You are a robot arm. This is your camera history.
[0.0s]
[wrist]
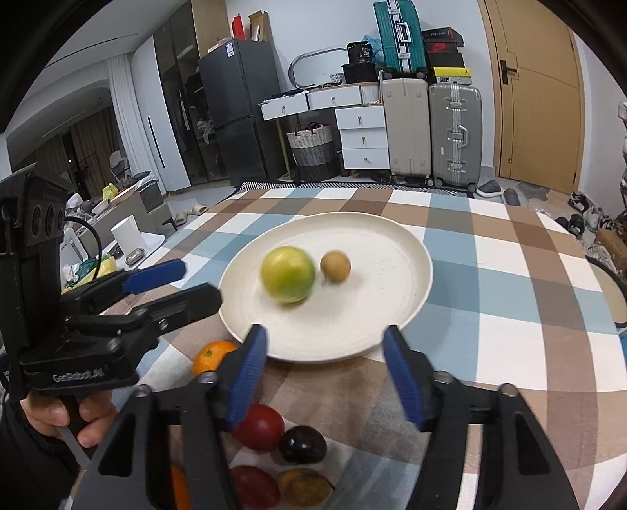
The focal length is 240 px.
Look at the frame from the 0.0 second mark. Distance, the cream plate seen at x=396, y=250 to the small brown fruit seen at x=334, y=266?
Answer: ~2.9 inches
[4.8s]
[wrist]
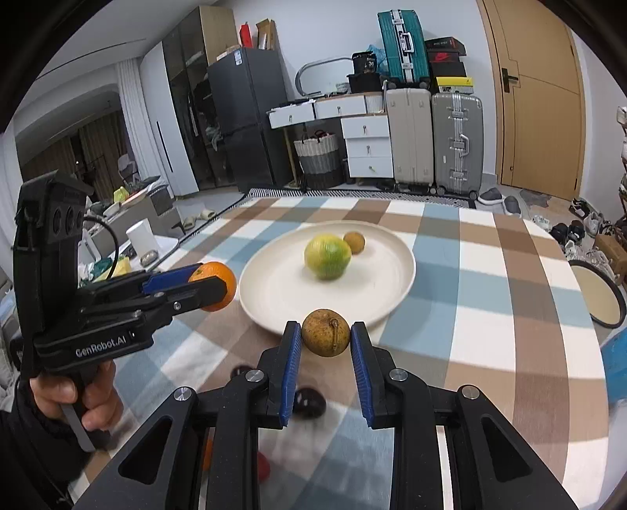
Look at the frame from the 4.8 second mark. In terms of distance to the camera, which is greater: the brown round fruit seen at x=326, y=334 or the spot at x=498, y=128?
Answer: The spot at x=498, y=128
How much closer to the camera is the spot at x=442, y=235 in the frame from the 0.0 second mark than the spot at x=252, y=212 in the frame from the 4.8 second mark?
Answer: 9.8 inches
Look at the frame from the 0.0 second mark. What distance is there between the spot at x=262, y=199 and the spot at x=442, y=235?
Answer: ~13.6 inches
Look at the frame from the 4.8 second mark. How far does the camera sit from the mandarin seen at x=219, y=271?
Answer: ~6.6 inches
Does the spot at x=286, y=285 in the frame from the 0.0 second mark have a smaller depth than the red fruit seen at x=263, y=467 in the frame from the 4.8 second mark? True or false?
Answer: False
